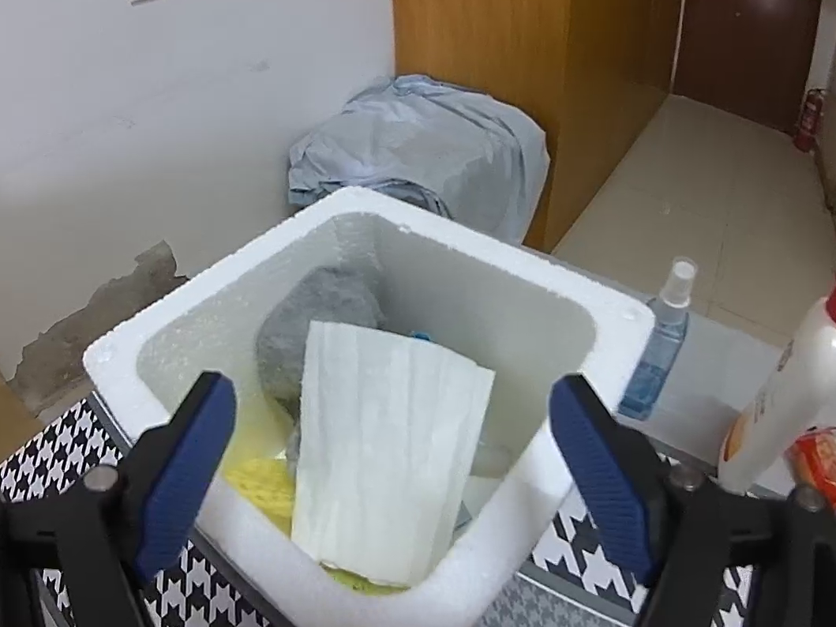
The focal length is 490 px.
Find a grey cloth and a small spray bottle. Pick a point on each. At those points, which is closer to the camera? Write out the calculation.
Grey cloth: pixel (288, 328), depth ~ 23.1 cm
Small spray bottle: pixel (660, 344), depth ~ 27.5 cm
Comparison: 23.1 < 27.5
Closer: grey cloth
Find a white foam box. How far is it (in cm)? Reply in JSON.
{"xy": [470, 581], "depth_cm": 10.5}
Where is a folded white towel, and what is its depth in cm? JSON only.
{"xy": [384, 463], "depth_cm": 20.4}
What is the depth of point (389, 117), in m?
1.348
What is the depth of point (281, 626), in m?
0.211
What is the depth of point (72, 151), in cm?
83.5
